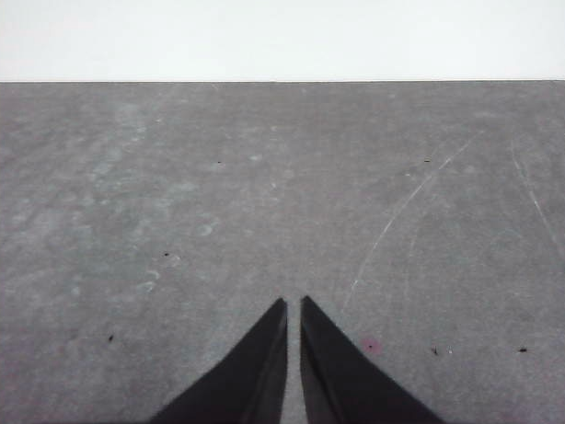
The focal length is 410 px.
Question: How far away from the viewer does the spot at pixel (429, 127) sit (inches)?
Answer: ~20.8 inches

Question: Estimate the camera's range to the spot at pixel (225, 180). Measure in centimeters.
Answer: ~42.3 centimeters

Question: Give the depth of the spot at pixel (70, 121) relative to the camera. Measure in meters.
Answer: ~0.558 meters

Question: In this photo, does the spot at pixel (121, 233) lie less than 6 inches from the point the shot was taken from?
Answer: no

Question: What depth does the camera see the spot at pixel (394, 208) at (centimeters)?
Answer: ~37.6 centimeters

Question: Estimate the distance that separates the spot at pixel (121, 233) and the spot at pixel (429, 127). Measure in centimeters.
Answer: ~38.9 centimeters

